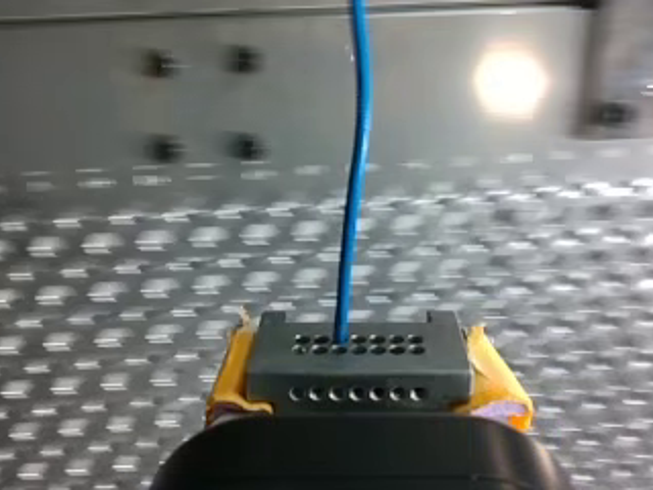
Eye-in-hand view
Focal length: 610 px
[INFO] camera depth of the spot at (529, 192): 24.6 centimetres
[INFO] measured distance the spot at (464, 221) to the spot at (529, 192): 2.8 centimetres
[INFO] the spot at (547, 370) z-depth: 27.2 centimetres
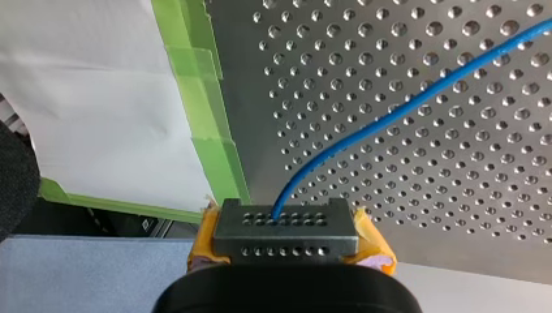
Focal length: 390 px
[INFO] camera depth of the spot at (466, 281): 49.0 centimetres
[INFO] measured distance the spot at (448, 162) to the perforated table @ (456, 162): 0.5 centimetres
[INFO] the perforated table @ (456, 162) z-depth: 30.2 centimetres
